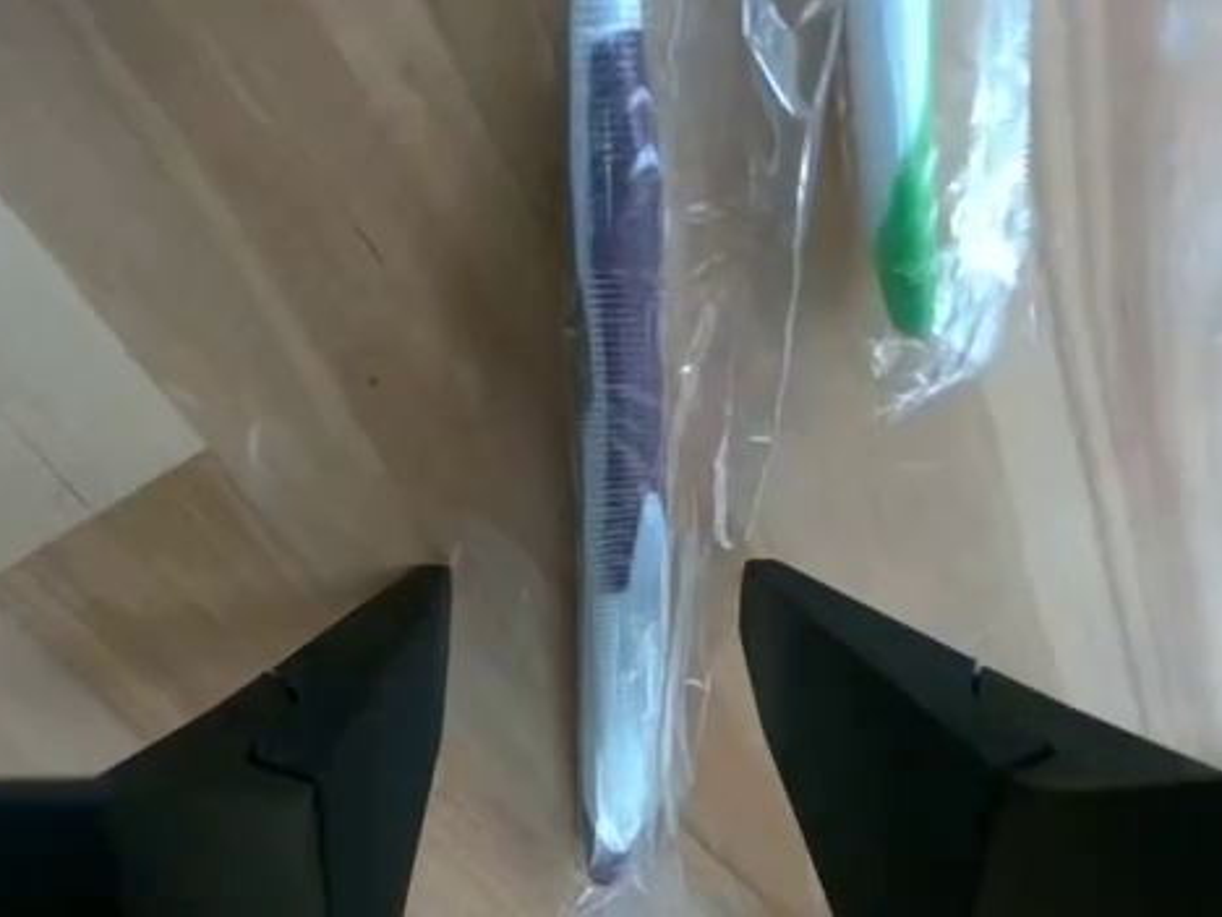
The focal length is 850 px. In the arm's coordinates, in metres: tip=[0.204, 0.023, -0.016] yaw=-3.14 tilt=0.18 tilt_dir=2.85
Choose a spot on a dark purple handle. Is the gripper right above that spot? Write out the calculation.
Dark purple handle: pixel (609, 424)
Where the gripper would land: (612, 590)
Error right in the picture: about -0.004 m
Error up in the picture: about 0.026 m
Picture right, in the arm's axes = (cos(yaw), sin(yaw)) = (cos(-3.14), sin(-3.14)) = (-1.000, -0.002)
Picture up, in the arm's axes = (-sin(yaw), cos(yaw)) = (0.002, -1.000)
Move = error right * picture right + error up * picture up = -0.004 * (-1.000, -0.002) + 0.026 * (0.002, -1.000) = (0.004, -0.026) m
New position = tip + move = (0.204, 0.023) + (0.004, -0.026) = (0.208, -0.003) m
Distance to move = sqrt(0.004^2 + (-0.026)^2) = 0.026 m
Lined up (within 0.02 m)? 0.026 >= 0.02, so no
